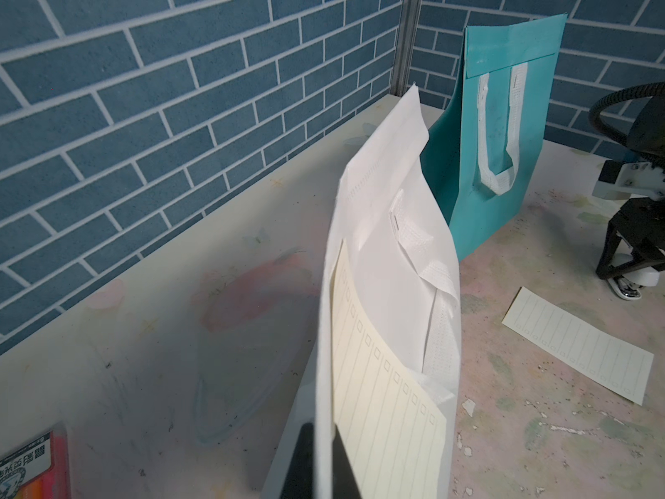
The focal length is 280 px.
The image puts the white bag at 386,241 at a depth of 18.4 cm.
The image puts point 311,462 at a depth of 7.1 cm.
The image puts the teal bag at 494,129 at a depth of 33.6 cm.
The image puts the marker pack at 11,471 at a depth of 24.4 cm.
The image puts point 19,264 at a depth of 31.4 cm.
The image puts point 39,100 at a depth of 27.3 cm.
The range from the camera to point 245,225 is 47.3 cm.
